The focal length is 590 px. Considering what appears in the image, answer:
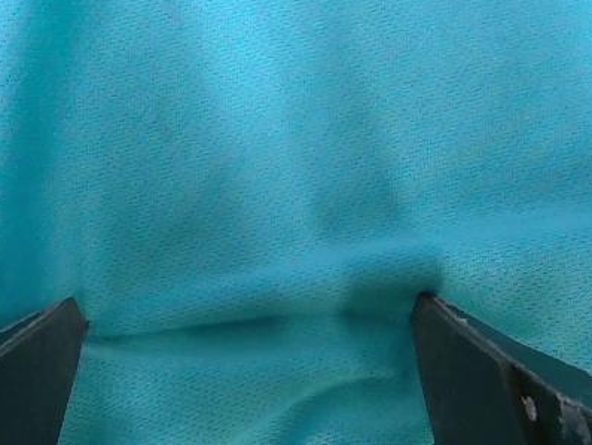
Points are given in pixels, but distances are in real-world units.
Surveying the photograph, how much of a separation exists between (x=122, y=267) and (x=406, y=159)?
78 millimetres

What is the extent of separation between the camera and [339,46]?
15.3cm

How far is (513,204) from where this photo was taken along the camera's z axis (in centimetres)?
15.6

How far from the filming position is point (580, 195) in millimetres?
157

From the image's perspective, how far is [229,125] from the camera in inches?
5.88

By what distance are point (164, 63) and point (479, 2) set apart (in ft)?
0.274

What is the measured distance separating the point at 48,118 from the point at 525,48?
0.409ft

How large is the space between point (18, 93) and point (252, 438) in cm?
10.4

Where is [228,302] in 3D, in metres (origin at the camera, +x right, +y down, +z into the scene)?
(-0.017, 0.020, 0.147)

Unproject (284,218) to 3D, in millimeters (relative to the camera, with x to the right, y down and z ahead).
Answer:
(-3, -1, 150)

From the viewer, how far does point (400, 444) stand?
14.8 cm

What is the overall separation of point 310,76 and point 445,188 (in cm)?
4.5

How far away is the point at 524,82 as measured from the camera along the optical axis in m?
0.157

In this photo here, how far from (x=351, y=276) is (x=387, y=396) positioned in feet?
0.106

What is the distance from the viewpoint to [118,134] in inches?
5.75

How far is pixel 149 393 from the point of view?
0.141 metres

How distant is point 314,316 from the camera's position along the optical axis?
149 mm

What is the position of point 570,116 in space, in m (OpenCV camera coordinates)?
(0.071, -0.027, 0.158)
